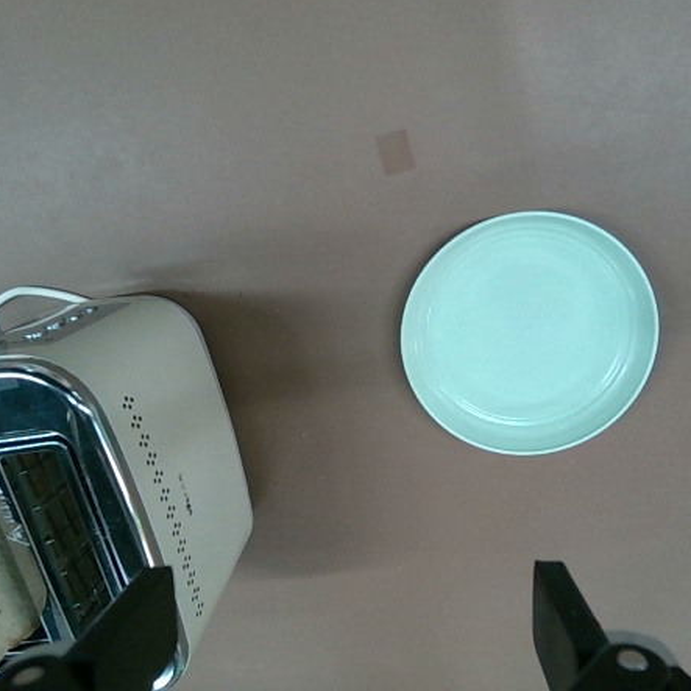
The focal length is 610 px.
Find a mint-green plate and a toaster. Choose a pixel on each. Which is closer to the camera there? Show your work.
Mint-green plate: at (532, 317), depth ≈ 48.3 cm
Toaster: at (85, 412), depth ≈ 33.7 cm
Comparison: 33.7 < 48.3
Closer: toaster
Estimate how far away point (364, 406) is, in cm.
52.3
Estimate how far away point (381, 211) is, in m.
0.471
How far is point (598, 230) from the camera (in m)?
0.445
